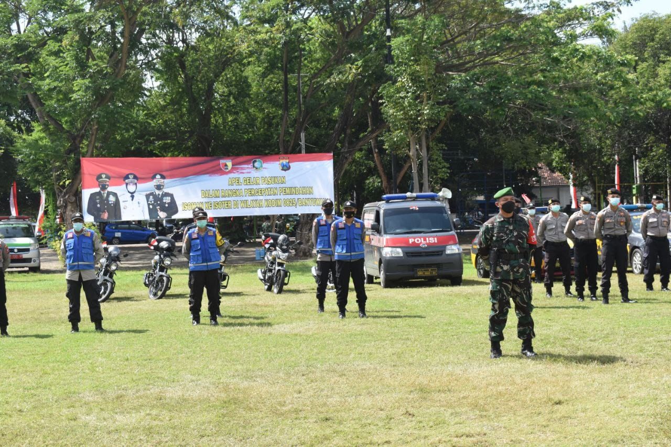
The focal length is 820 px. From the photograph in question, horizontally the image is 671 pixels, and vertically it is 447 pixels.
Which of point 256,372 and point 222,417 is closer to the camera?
point 222,417

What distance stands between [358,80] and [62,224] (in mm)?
11828

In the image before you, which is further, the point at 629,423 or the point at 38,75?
the point at 38,75

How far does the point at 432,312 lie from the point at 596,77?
692 inches

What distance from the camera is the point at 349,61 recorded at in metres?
30.0

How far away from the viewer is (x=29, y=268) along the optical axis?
1138 inches

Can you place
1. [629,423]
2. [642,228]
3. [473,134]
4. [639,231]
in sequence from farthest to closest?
[473,134] > [639,231] > [642,228] > [629,423]

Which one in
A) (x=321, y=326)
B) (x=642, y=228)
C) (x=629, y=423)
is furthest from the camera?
(x=642, y=228)

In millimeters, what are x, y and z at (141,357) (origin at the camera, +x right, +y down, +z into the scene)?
(-2314, 1599, 9812)

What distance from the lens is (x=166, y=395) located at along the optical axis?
7.60 m

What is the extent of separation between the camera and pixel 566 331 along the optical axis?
10.8 m

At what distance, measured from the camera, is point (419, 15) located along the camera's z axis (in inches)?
1126

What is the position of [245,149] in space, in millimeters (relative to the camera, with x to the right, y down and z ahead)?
(-4028, -3316, 36688)

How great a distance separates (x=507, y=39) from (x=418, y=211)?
35.3 ft

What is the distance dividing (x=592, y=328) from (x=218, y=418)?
240 inches

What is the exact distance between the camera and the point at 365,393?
293 inches

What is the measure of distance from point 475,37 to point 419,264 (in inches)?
568

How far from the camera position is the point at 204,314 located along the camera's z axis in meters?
14.7

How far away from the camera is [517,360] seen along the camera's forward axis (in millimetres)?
8750

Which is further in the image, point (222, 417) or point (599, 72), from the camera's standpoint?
point (599, 72)

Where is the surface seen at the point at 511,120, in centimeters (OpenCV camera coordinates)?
(852, -496, 3978)

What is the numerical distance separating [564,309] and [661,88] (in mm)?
19644

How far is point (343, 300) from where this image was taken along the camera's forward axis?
13242mm
